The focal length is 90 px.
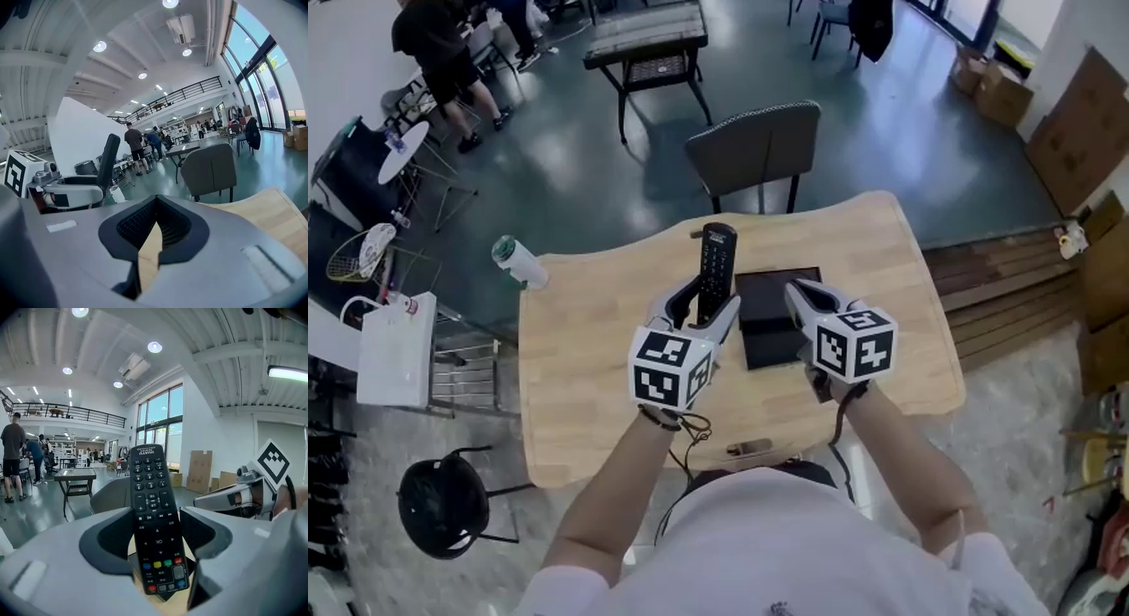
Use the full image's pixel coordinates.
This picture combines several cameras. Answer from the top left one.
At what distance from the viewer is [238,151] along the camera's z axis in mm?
1750

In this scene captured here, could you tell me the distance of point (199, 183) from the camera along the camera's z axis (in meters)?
0.605

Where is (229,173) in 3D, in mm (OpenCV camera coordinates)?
(517, 135, 508)

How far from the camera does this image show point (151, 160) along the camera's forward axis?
13.646 feet

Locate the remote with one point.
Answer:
(109,158)

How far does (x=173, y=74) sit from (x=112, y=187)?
686.3cm

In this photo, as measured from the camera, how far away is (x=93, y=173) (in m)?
2.312

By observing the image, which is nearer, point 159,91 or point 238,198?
point 238,198

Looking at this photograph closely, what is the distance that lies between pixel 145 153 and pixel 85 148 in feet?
7.128

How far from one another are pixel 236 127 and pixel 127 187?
3.577m

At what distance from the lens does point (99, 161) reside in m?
2.818

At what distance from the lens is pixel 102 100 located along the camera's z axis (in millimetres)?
6343

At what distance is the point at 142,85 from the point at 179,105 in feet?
9.688

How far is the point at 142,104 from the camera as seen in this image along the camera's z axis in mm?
6322

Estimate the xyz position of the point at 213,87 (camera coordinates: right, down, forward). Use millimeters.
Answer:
(3560, -4054, 4129)

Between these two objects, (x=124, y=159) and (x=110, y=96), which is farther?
(x=110, y=96)

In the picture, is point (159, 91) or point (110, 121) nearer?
point (110, 121)

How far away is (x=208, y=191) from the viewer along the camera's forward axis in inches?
24.12
